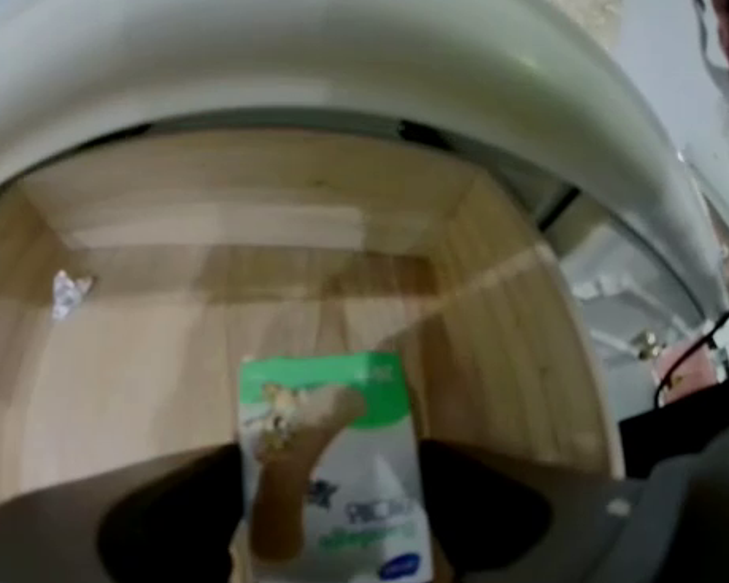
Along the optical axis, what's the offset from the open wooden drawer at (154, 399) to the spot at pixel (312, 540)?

-1.1 in

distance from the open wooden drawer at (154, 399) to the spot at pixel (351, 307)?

4.7 in

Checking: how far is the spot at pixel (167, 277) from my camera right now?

4.7 in

